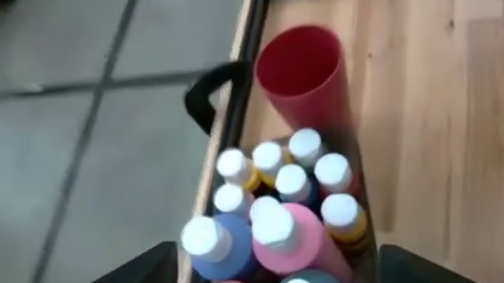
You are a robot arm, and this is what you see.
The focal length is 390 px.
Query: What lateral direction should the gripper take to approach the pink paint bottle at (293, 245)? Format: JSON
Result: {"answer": "right"}
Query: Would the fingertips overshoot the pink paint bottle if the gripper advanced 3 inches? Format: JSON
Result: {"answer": false}
